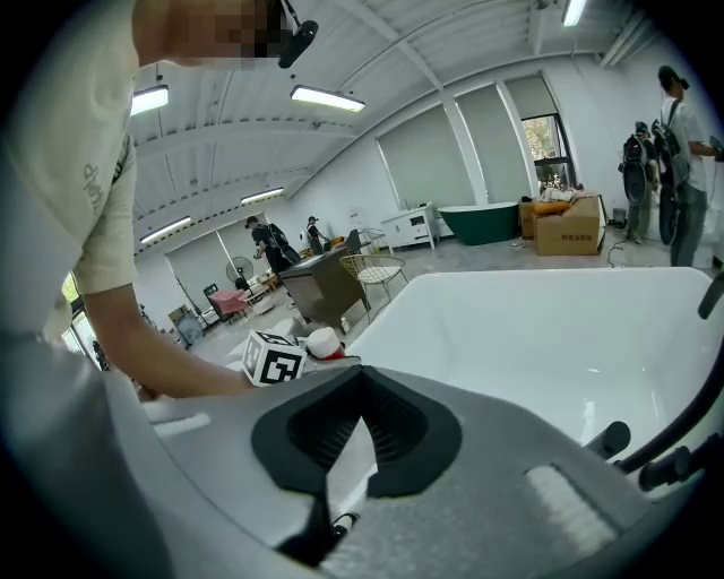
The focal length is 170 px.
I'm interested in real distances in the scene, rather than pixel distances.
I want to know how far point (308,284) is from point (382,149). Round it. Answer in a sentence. distance from point (308,284) to point (382,149) is roughly 323 centimetres
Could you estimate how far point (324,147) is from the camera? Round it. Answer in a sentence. The camera sees point (324,147) at a depth of 312 centimetres.
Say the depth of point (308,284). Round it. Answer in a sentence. The picture puts point (308,284) at a depth of 149 centimetres.
